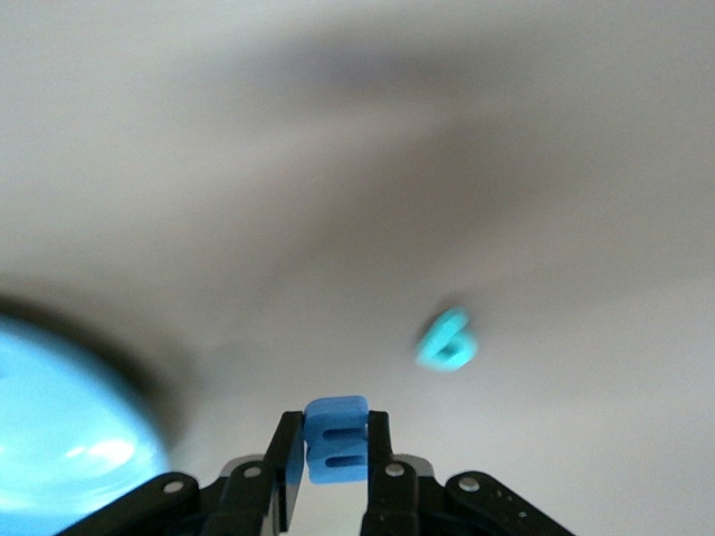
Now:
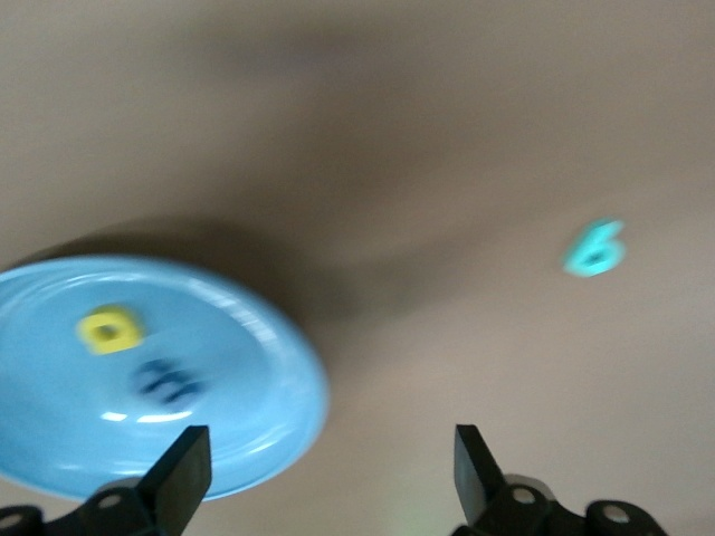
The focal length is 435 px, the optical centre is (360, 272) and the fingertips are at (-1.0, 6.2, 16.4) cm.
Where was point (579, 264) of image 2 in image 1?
[432, 357]
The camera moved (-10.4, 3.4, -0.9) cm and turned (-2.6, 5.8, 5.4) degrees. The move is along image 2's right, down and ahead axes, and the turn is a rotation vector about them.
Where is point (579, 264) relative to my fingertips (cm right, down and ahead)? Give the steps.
Match in image 1: (432, 357)
Lens distortion: small
With the camera's turn undone = (432, 357) rotated by (2.6, -5.8, -5.4) degrees = (394, 331)
Disparity in x = 394 − 579 = -185 px
Pixels from centre = 394 − 360 = 34 px
Depth = (focal length × move right − pixels from centre × move ahead) / disparity = (435 × (-10.4) − 34 × (-0.9)) / (-185) = (-4524 − (-30.6)) / (-185) = -4493.4 / (-185) = 24.3 cm
Right of the camera = (x − centre x) × depth / focal length = (579 − 360) × 24.3 / 435 = 12.2 cm
Down from the camera = (y − centre y) × depth / focal length = (264 − 272) × 24.3 / 435 = -0.4 cm
Offset = (right, down, depth) − fingertips = (12.2, -0.4, 24.3) − (-1.0, 6.2, 16.4) = (13.2, -6.6, 7.9) cm
Would closing now pinch that exact spot? no
